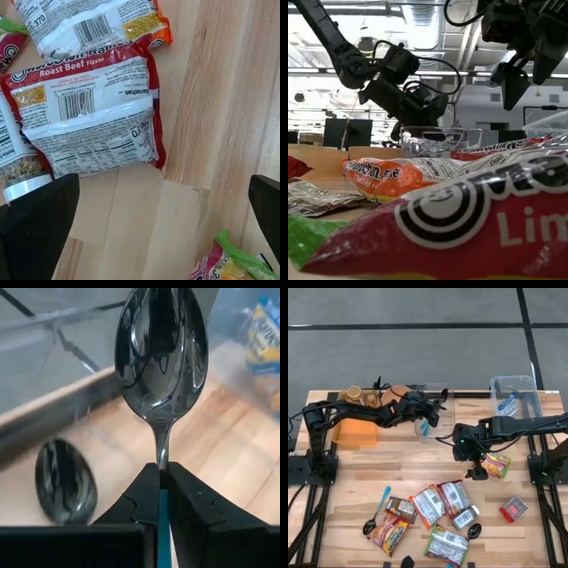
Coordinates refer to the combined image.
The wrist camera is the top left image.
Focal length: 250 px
Question: Would the red Roast Beef ramen packet at (x=87, y=116) remain out ahead of the end effector after it moves 8 inches forward? Answer yes or no.
Answer: no

Question: if the hand moves 10 inches straight ahead, does it still fall short of the small jar at (x=1, y=151)
Answer yes or no.
Answer: no

Question: How far to the side of the end effector does the small jar at (x=1, y=151) lie? Tell me briefly.
Answer: 5.4 inches to the left, more or less.

Question: what correction lines the end effector up with the red Roast Beef ramen packet at (x=87, y=116)? horizontal and vertical
Answer in a sentence.
Answer: Correction is 2.1 inches to the left and 0.2 inches up.

